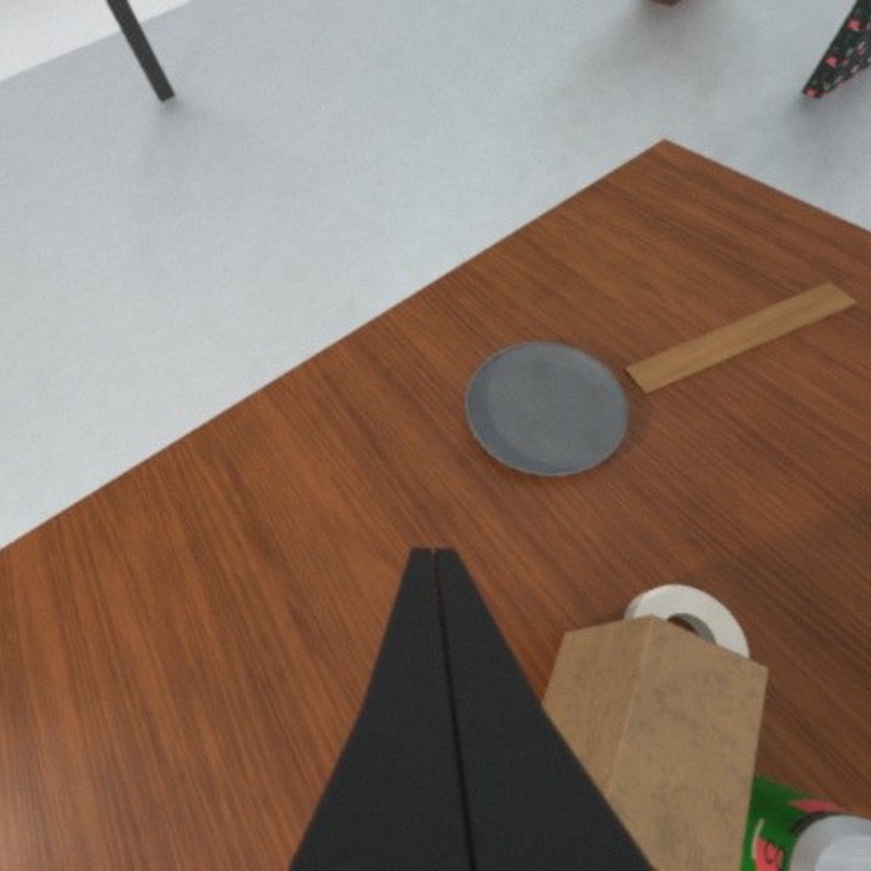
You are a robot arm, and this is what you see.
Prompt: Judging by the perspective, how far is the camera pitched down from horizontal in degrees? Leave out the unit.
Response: 63

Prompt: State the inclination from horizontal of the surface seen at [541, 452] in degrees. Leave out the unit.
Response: 1

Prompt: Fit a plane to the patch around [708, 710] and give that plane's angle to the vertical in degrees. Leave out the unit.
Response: 90

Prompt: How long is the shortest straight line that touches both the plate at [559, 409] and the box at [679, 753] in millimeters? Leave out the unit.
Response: 114

